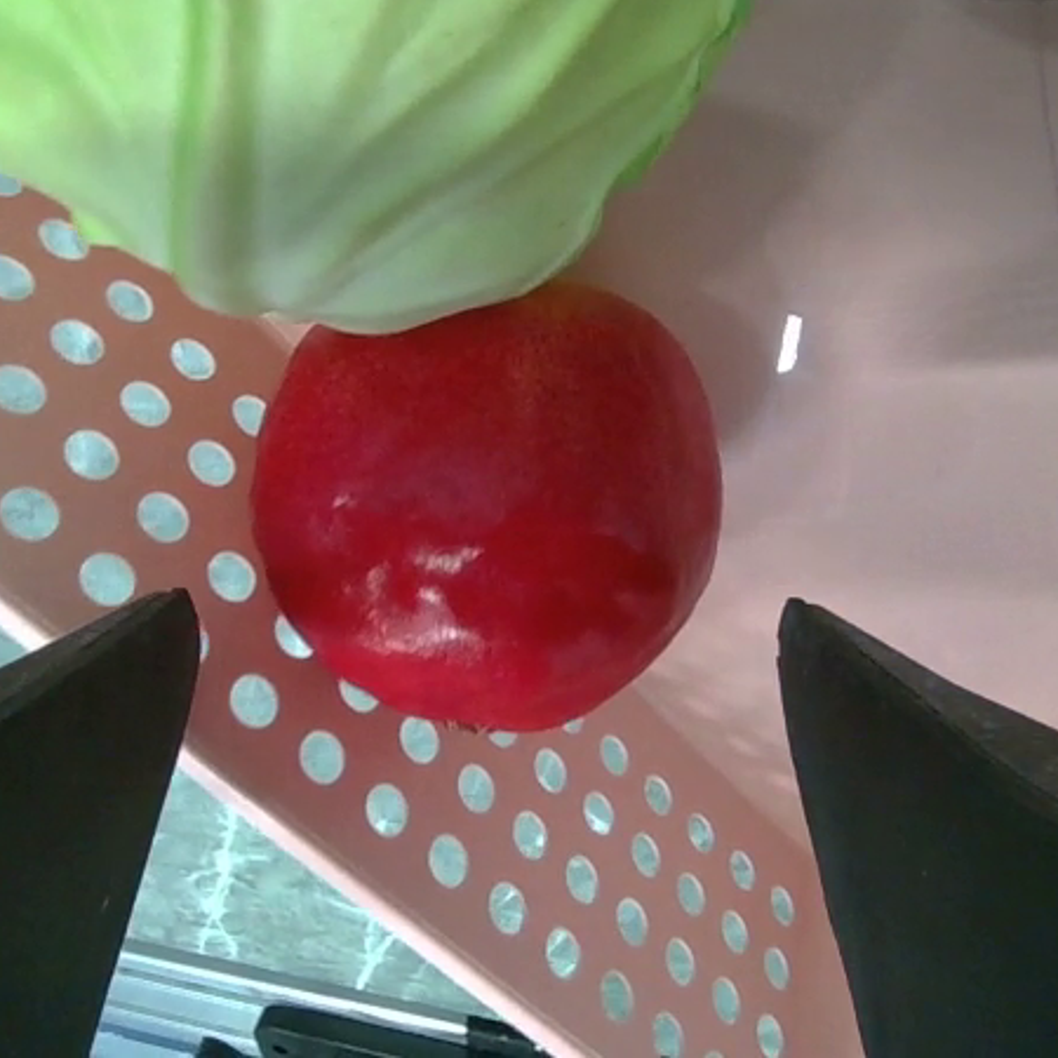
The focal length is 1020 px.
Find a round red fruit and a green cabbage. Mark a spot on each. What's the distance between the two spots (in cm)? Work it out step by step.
Round red fruit: pixel (487, 506), depth ≈ 13.2 cm
Green cabbage: pixel (332, 95), depth ≈ 8.9 cm
Difference in the image plane ≈ 3.9 cm
Depth difference = 13.2 - 8.9 = 4.3 cm
Distance = √(difference in the image plane² + depth difference²) = √(3.9² + 4.3²) = 5.8 cm
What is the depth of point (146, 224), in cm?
10.2
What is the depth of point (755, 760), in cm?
23.9
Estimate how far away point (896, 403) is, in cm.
18.0
